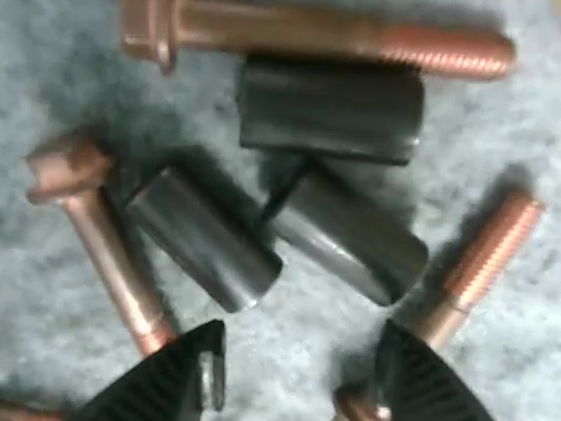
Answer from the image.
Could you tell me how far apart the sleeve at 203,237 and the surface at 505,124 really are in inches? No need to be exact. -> around 3 inches
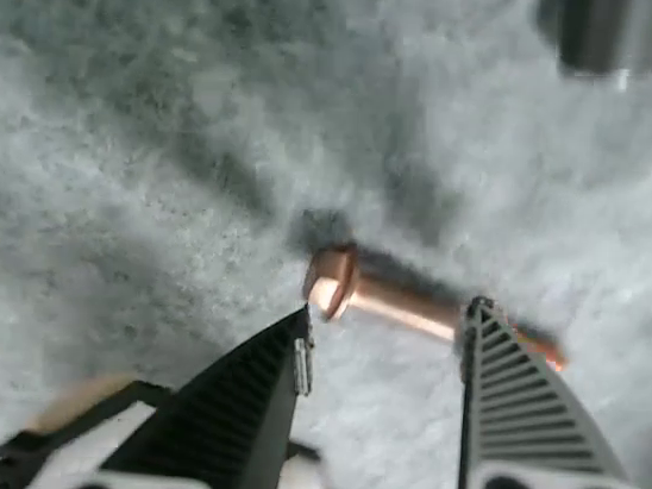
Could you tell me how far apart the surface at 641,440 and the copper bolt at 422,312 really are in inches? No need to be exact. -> around 3 inches
